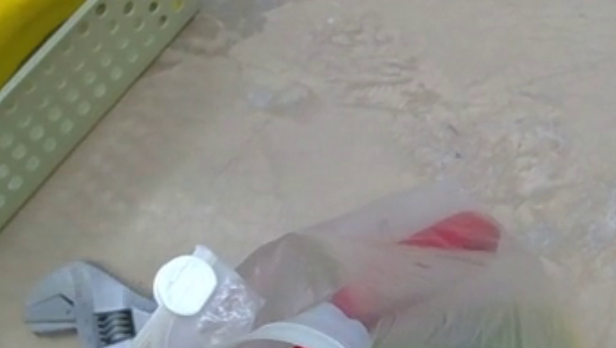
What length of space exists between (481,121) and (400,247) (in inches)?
3.60

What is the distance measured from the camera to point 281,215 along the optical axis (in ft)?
1.489

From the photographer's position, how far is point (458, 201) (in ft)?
1.425

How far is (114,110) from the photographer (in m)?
0.511

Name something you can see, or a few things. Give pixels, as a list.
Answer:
- zipper strip (283, 336)

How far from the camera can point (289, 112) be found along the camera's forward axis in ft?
1.587

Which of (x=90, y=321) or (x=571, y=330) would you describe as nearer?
(x=571, y=330)

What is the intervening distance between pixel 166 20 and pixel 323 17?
10.0 cm

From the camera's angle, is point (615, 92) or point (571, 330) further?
point (615, 92)

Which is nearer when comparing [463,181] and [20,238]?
[463,181]

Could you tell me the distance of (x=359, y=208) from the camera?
445mm

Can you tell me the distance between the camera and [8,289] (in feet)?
1.546

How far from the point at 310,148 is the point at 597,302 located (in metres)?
0.185

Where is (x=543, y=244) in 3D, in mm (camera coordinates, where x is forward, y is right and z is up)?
(414, 127, -38)

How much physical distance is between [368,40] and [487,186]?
12.5cm

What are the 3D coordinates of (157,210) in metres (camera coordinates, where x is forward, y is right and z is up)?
(0.473, -0.088, -0.022)

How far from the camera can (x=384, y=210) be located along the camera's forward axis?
0.440 m

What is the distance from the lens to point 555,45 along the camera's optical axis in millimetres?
465
